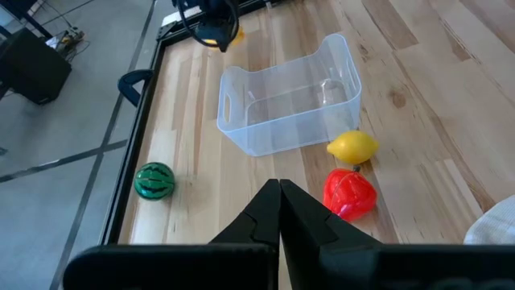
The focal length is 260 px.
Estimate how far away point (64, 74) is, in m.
3.175
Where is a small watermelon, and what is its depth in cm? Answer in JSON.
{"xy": [154, 180], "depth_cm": 40.1}
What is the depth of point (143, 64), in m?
2.717
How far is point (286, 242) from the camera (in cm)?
9.0
